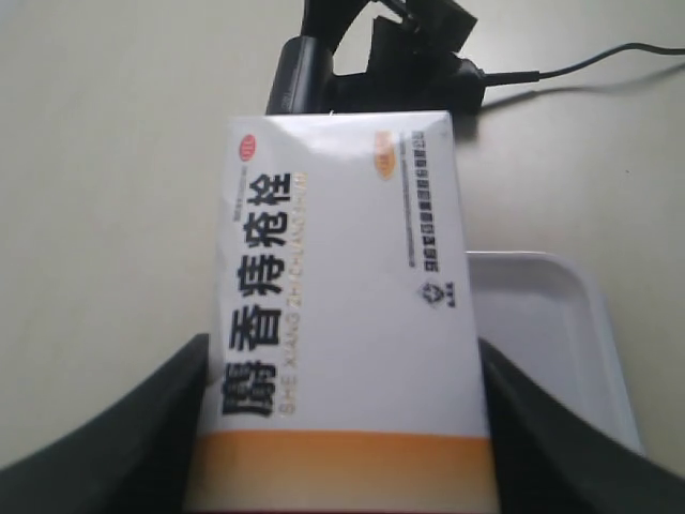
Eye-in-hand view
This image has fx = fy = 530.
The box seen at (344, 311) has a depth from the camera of 9.2 centimeters.
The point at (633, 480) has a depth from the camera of 6.7 centimeters.
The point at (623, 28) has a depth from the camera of 40.6 centimeters.
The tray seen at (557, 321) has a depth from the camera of 26.8 centimeters.
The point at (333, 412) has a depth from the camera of 8.4 centimeters.
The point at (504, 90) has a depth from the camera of 38.2 centimeters.
